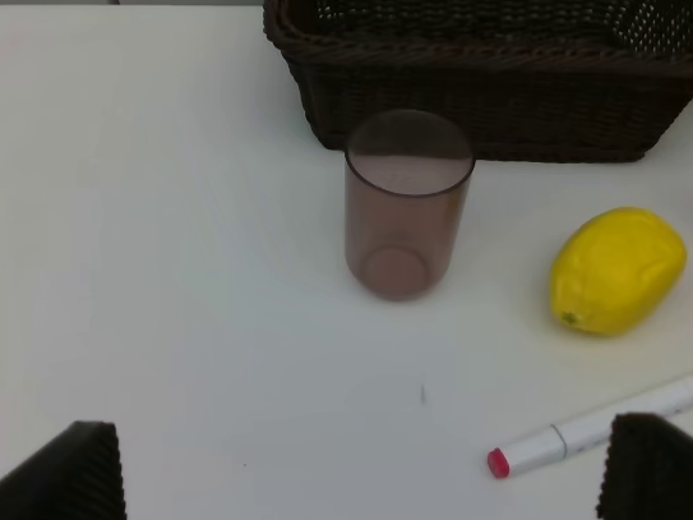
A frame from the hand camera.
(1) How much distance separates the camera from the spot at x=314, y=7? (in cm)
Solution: 58.5 cm
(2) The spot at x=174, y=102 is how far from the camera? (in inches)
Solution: 22.3 in
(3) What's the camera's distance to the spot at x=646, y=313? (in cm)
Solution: 42.2 cm
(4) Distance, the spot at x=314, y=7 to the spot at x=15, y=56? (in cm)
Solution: 23.2 cm
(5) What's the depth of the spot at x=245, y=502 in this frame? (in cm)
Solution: 37.6 cm
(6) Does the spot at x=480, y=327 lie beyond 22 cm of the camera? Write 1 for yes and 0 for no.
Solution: 1
